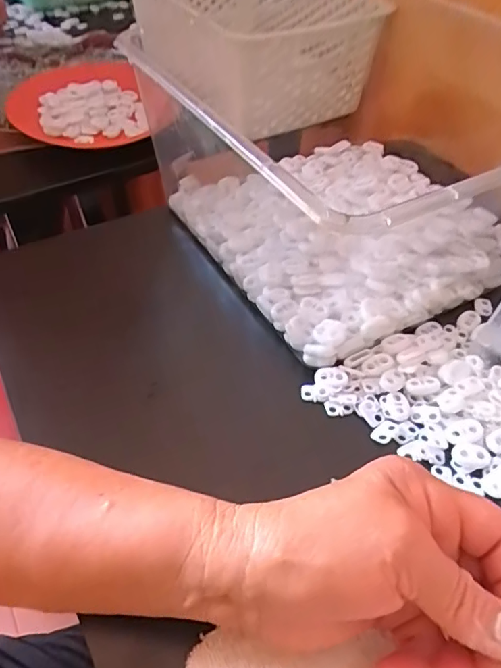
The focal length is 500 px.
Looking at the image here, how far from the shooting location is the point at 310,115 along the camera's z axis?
0.62 m

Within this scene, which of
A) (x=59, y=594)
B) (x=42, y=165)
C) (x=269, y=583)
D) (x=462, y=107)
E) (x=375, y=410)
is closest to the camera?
(x=269, y=583)

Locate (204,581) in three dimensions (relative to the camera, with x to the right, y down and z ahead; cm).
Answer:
(-1.9, 10.2, 20.0)

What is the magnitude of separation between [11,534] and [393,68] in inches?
23.63

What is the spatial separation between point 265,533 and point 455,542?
80 millimetres

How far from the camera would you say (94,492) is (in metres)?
0.23

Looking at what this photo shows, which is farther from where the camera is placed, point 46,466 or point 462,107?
point 462,107

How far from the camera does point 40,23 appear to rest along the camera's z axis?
83.7 centimetres

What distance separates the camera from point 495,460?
0.32 metres

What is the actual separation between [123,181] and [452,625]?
0.51 m

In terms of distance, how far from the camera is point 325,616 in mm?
189

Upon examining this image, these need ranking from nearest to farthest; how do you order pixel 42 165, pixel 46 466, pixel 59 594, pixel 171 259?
1. pixel 59 594
2. pixel 46 466
3. pixel 171 259
4. pixel 42 165

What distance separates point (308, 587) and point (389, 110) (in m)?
0.59

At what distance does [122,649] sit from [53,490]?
11.7 cm

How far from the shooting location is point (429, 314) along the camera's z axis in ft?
1.28

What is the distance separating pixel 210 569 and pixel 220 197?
1.214ft

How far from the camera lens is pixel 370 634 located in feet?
0.76

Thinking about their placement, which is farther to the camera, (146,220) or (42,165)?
(42,165)

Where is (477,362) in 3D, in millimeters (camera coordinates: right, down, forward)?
(154, 20, 353)

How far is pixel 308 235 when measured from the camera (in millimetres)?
420

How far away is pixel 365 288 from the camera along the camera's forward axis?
0.40 m

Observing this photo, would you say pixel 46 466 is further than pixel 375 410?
No

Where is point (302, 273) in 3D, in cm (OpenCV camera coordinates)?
(4.0, -4.6, 39.8)
